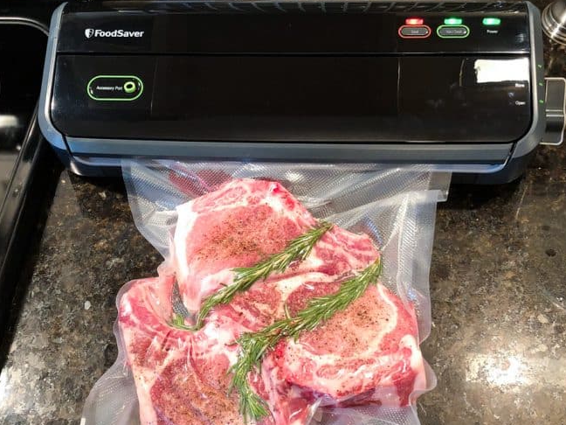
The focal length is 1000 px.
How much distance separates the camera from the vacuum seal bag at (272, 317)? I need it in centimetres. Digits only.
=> 78
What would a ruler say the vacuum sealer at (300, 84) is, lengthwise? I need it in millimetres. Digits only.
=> 439
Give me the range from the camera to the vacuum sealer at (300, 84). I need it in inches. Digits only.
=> 33
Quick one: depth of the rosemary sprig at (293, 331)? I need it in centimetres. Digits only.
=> 77
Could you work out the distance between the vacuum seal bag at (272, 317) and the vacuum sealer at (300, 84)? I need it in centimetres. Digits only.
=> 20
